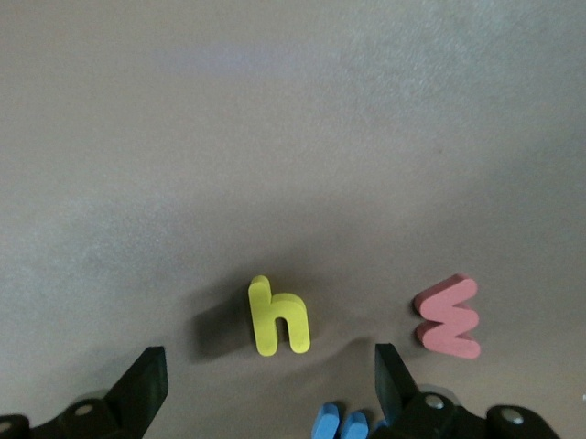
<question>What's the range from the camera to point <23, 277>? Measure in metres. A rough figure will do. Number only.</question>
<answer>0.16</answer>
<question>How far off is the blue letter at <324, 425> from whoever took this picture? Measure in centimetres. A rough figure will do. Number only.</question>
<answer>16</answer>
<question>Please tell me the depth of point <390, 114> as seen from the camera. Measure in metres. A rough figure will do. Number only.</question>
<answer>0.14</answer>
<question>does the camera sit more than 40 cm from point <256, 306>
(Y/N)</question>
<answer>N</answer>
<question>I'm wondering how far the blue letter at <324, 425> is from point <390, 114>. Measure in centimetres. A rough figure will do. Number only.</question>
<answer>14</answer>
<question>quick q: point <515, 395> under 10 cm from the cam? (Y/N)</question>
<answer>N</answer>
